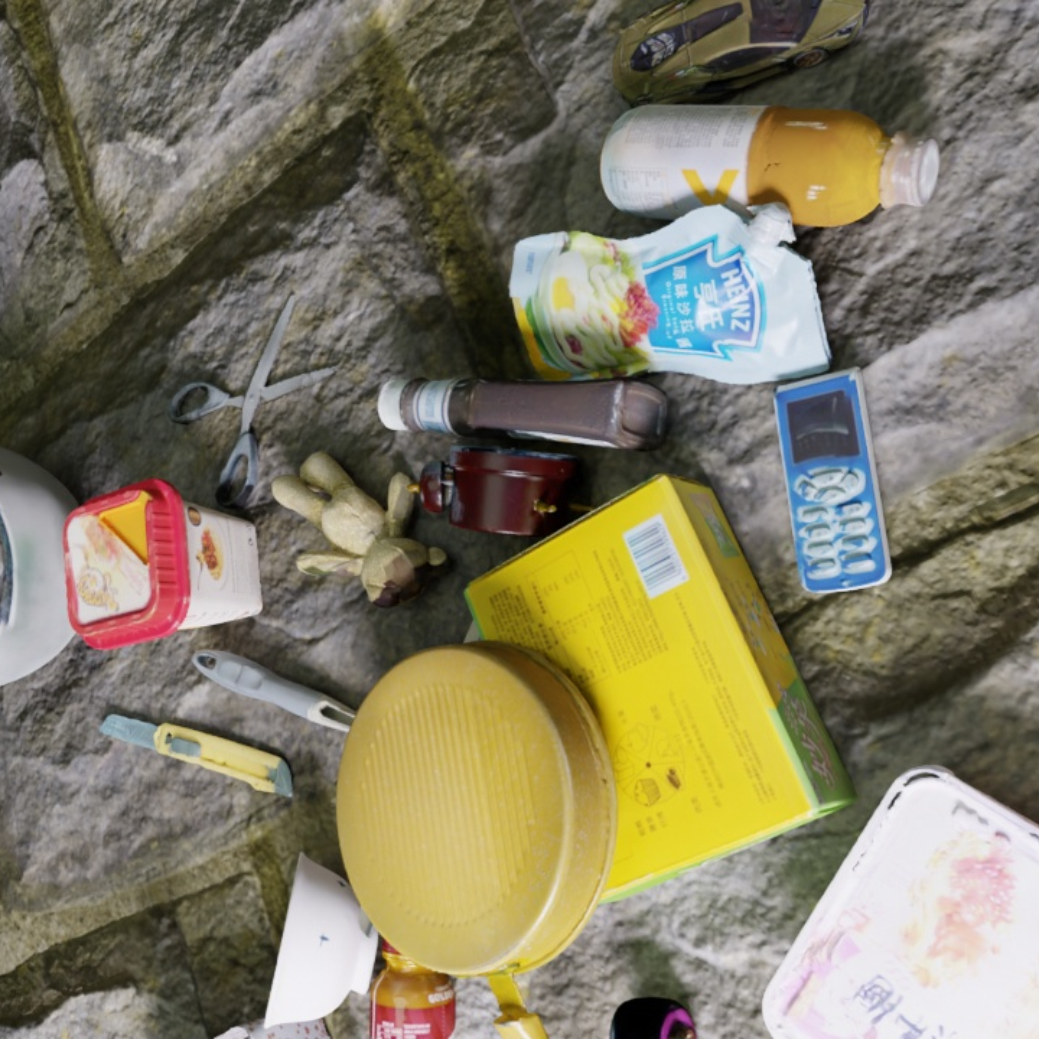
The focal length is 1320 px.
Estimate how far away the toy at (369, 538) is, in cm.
94.9
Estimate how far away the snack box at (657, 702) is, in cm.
78.7
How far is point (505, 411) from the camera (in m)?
0.837
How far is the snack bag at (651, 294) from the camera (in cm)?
80.5
